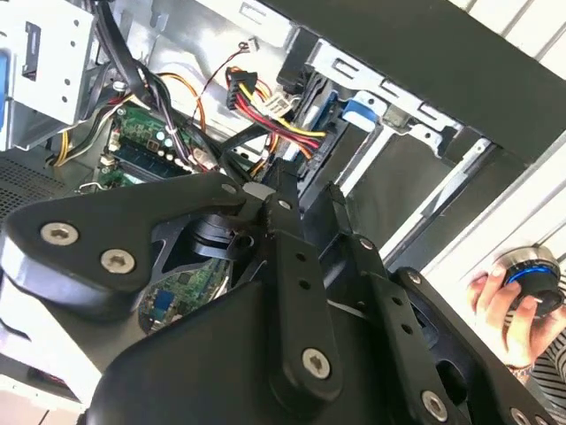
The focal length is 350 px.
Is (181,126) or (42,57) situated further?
(181,126)

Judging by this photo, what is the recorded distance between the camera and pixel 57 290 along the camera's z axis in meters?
0.06

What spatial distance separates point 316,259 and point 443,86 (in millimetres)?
112

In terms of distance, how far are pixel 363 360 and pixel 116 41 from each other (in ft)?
0.69

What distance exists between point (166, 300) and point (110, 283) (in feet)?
1.42

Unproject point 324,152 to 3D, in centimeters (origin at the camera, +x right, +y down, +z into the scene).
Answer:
(2.3, -3.1, 18.9)

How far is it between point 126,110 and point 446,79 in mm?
291

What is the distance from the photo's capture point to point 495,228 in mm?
398

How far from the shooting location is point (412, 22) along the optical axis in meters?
0.14

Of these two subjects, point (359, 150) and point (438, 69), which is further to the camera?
point (359, 150)

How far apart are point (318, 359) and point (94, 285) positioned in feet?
0.14

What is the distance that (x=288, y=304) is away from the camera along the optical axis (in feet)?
0.24

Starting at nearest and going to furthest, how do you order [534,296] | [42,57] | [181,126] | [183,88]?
[42,57], [181,126], [183,88], [534,296]

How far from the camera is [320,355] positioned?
0.07 m

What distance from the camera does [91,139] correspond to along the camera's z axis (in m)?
0.35

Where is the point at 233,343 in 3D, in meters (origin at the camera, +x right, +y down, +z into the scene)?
(-0.009, 0.025, 0.067)

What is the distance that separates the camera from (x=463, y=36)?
5.66 inches

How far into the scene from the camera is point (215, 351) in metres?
0.06

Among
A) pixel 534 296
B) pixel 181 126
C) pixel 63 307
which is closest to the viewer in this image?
pixel 63 307

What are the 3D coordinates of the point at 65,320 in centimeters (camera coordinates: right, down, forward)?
(-3.9, 2.0, 6.3)

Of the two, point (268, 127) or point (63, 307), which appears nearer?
point (63, 307)

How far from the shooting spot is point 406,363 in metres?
0.07

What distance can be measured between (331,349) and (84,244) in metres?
0.05
